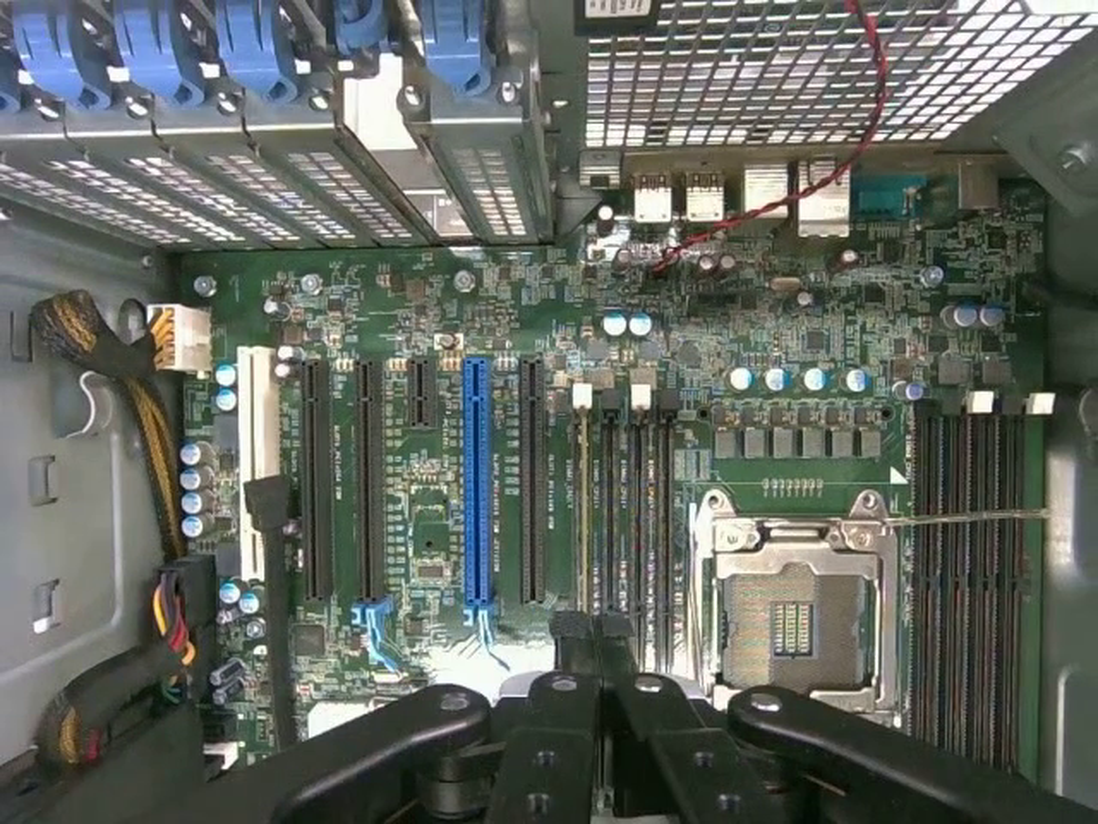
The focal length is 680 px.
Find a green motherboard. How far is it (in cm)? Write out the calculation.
Pixel: (580, 390)
Endpoints: (212, 465), (1041, 476)
Span in pixels = sqrt((1041 - 212)**2 + (476 - 465)**2) = 829 px
Actual span ~ 30.9 cm
Depth = focal length * actual span / span in pixels = 680 * 30.9 / 829 = 25.3 cm
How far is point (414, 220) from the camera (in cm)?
22.2
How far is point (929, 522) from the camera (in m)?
0.242
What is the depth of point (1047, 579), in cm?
24.6
